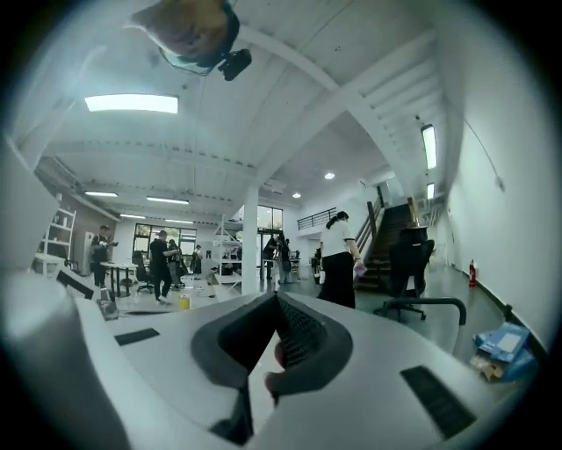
Say which is more distant from the camera: the spot at (x=195, y=206) or the spot at (x=193, y=193).
the spot at (x=195, y=206)
Say which is more distant from the camera: the spot at (x=392, y=250) or the spot at (x=180, y=170).
the spot at (x=180, y=170)
Say which is more distant from the camera: the spot at (x=337, y=110) or the spot at (x=256, y=168).
the spot at (x=256, y=168)
Estimate the camera's range to the spot at (x=245, y=171). Use m.
about 2.37 m
